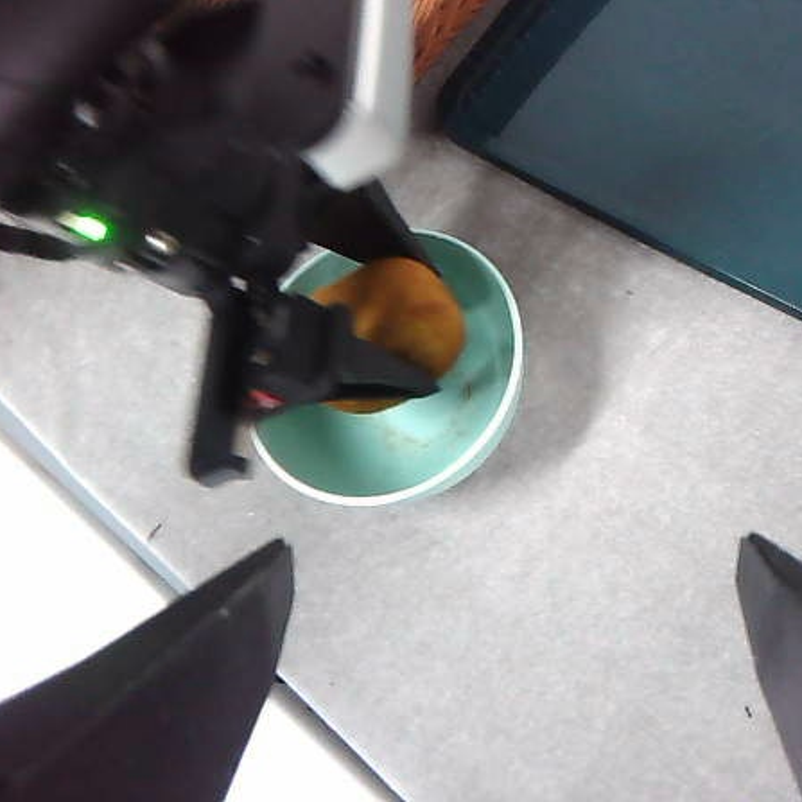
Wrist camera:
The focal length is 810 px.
In order to align with the flat dark tray seen at (770,119), should the arm translate left or right?
right

Which way must you shift to be aligned with the bowl seen at (485,390): left or right?
left

How far forward must the end effector still travel before its fingertips come level with the flat dark tray seen at (770,119), in cm? Leave out the unit.
29.8

